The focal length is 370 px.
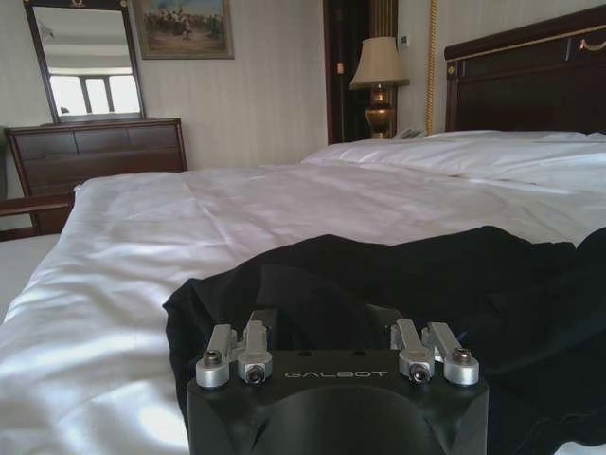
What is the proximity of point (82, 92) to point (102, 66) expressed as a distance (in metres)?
0.26

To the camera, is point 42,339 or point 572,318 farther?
point 42,339

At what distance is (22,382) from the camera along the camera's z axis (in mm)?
306

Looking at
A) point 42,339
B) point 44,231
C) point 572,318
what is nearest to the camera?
point 572,318

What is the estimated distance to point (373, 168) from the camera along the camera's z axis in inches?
54.64

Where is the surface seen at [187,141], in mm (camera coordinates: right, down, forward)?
(-1093, -853, 3476)

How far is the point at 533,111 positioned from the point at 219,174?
1661 millimetres

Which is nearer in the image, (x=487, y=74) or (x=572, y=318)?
(x=572, y=318)

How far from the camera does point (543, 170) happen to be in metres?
0.96

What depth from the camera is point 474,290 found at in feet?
1.32

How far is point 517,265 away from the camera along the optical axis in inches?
18.24

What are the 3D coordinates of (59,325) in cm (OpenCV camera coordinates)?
(-25.2, 9.5, 37.9)

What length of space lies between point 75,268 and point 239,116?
331.3cm

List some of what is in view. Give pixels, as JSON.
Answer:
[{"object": "black fabric", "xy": [379, 285]}]

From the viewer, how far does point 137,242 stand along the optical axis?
2.060 ft

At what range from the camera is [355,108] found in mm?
3902

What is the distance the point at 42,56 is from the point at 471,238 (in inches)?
137.45

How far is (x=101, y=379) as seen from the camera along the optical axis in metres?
0.30
